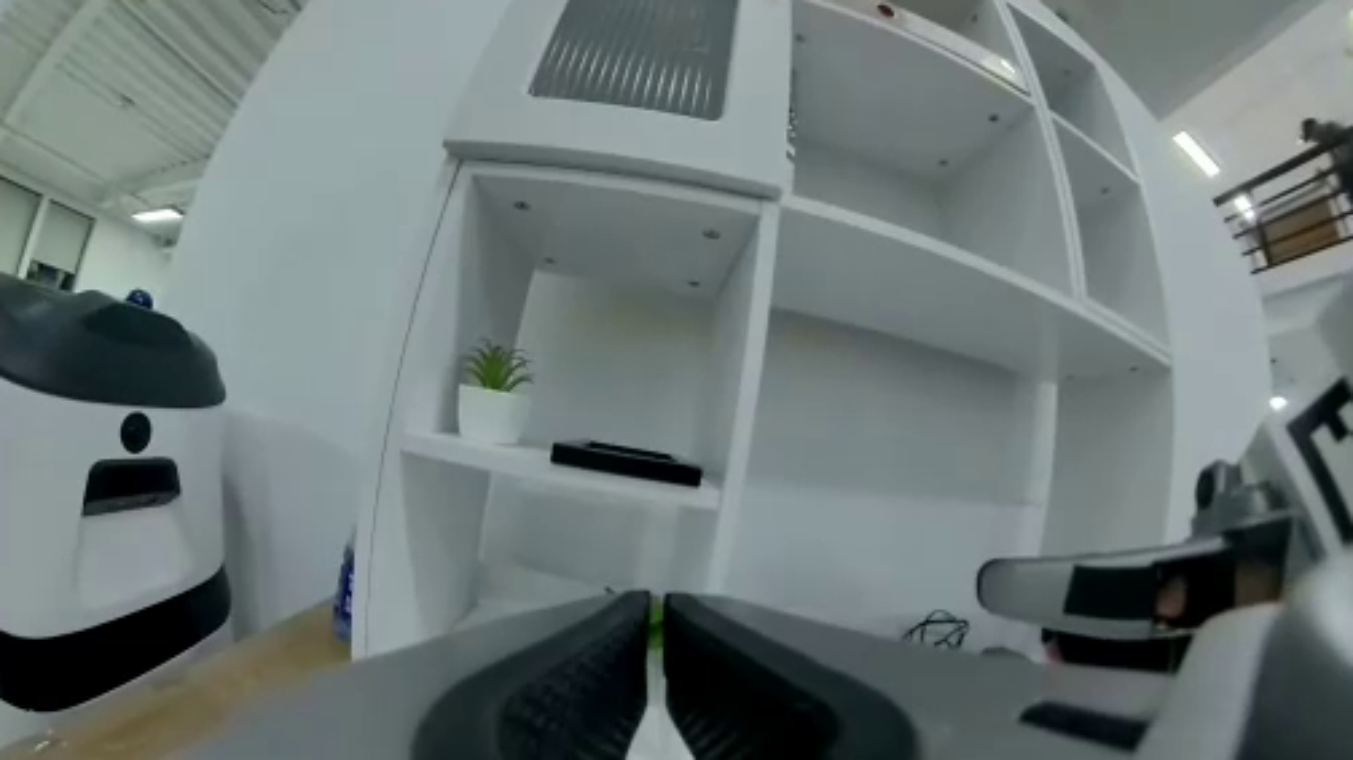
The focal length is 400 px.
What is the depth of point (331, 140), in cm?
65.4
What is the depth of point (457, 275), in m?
0.335
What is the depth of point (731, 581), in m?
0.567
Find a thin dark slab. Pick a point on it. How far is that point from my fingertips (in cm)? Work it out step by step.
Where the fingertips would meet: at (680, 579), depth ≈ 11.0 cm
Thin dark slab: at (624, 468), depth ≈ 29.4 cm
Ahead = object depth − fingertip depth = 29.4 − 11.0 = 18.4 cm
Right of the fingertips ≈ -2.9 cm
Down from the fingertips ≈ 0.2 cm
Straight-line distance = √(ahead² + right² + down²) = √(18.4² + (-2.9)² + 0.2²) = 18.6 cm
